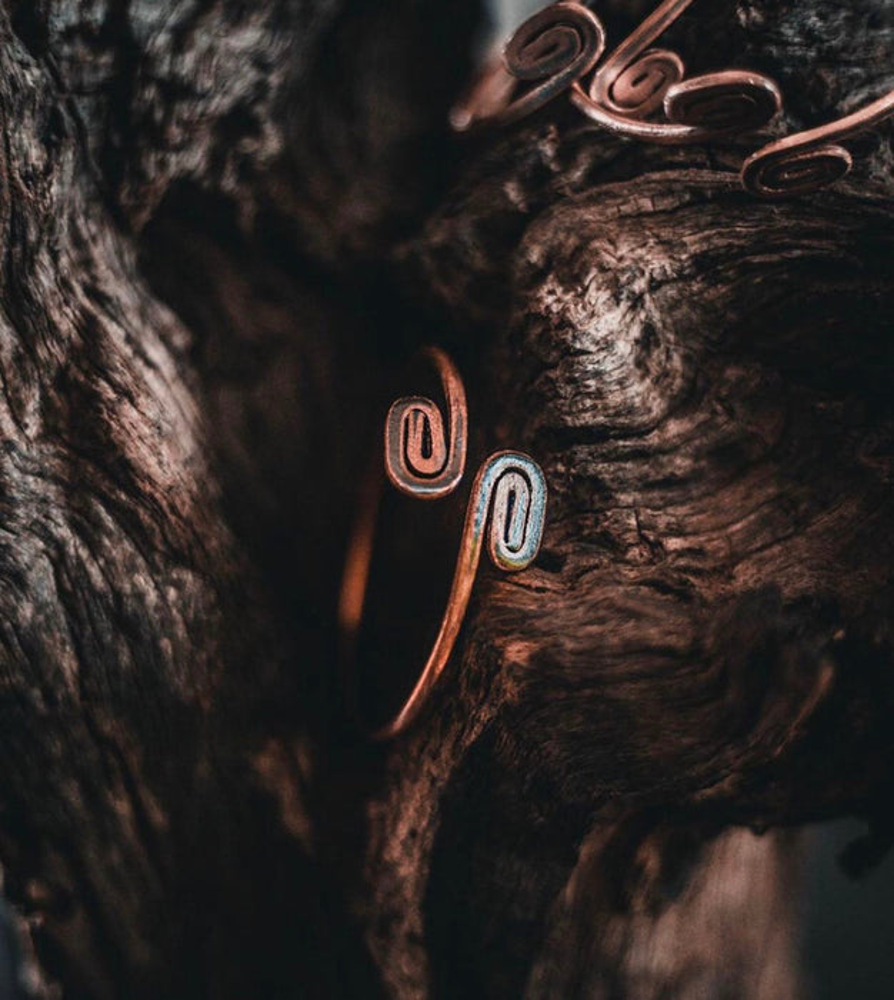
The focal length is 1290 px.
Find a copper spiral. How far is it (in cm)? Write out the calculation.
Location: (433, 479)
Endpoints: (393, 736), (456, 370)
Span in pixels = sqrt((456 - 393)**2 + (736 - 370)**2) = 371 px
Actual span ~ 6.0 cm
Depth = focal length * actual span / span in pixels = 1290 * 6.0 / 371 = 20.9 cm
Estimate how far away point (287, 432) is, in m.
0.249
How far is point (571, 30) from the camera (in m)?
0.213
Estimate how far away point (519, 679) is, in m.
0.212
